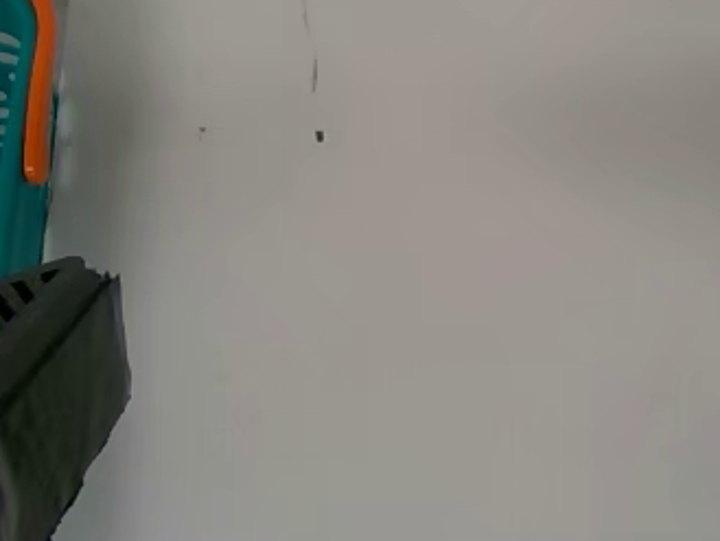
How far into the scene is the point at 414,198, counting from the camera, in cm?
42.5
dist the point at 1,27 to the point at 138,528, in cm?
25.3
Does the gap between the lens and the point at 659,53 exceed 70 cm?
No
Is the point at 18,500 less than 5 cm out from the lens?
No
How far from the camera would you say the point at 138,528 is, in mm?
385
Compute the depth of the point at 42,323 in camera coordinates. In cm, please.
10.6
